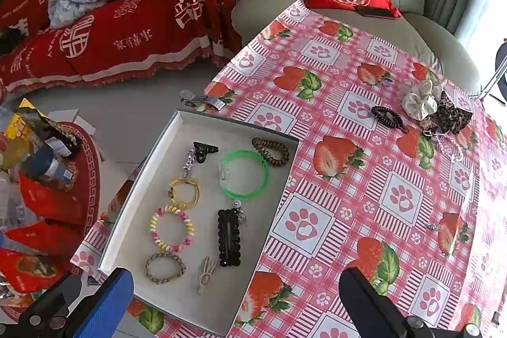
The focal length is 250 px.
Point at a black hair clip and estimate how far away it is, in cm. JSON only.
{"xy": [229, 237], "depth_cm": 33.4}
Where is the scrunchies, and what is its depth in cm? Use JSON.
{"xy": [434, 109], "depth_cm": 33.2}
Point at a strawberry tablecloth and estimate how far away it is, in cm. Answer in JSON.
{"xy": [380, 208], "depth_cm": 33.0}
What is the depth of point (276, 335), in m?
0.295
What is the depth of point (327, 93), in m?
0.406
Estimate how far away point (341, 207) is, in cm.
33.8
